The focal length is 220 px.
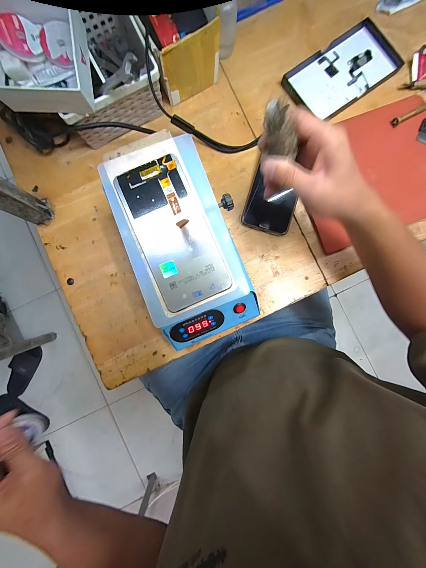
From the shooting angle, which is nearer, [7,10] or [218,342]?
[7,10]

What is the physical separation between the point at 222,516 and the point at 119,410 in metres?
0.994

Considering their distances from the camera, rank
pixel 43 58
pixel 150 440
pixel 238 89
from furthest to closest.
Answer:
1. pixel 150 440
2. pixel 238 89
3. pixel 43 58

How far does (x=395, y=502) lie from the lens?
158mm

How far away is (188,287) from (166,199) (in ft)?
0.312

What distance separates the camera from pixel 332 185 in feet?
0.748

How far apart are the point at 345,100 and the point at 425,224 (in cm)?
24.4

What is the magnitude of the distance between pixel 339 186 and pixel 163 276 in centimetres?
20.1

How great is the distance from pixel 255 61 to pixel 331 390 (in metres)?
0.527

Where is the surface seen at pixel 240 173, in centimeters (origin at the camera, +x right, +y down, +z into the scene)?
(4.6, -18.4, 37.6)

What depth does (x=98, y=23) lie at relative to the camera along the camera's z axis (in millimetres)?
332

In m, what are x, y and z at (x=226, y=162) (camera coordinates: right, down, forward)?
(0.023, -0.205, 0.378)

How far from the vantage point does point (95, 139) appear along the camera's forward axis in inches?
14.01

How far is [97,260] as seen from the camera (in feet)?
1.214

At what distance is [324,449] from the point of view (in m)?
0.211

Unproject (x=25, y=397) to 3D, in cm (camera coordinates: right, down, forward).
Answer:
(-85.0, 51.1, 101.4)

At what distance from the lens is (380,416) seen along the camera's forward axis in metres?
0.219

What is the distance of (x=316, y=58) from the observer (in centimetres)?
37.2

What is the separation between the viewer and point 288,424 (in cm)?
25.3

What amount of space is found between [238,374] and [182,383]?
0.214 meters

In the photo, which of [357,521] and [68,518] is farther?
[68,518]

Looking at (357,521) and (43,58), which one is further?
(43,58)

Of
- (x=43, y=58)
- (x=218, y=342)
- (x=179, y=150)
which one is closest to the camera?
(x=179, y=150)
